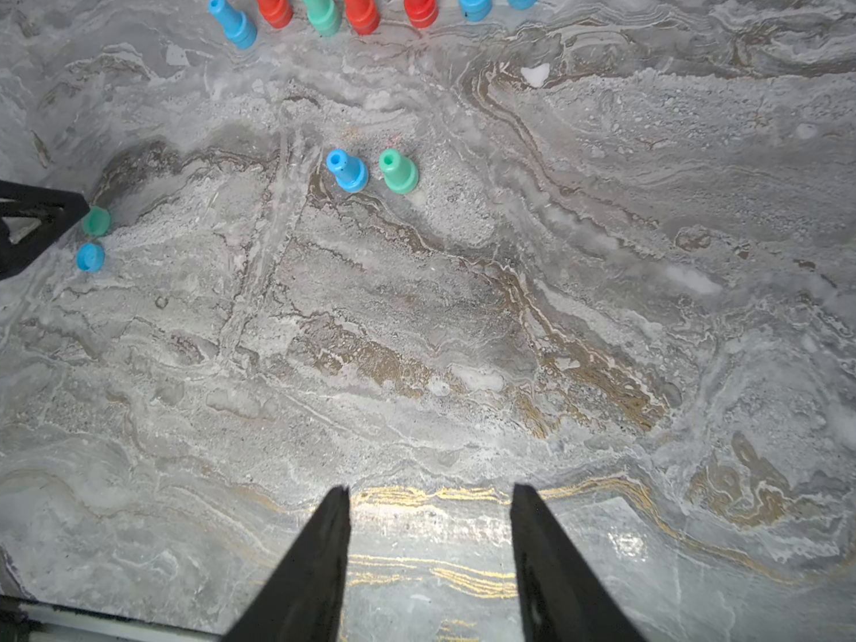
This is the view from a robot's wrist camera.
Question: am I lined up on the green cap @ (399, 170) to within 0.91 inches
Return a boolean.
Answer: False

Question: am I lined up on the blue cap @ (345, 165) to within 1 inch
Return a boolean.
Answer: False

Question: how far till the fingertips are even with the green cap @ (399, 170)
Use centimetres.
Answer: 22.7 centimetres

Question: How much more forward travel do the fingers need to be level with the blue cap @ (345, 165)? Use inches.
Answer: 9.3 inches

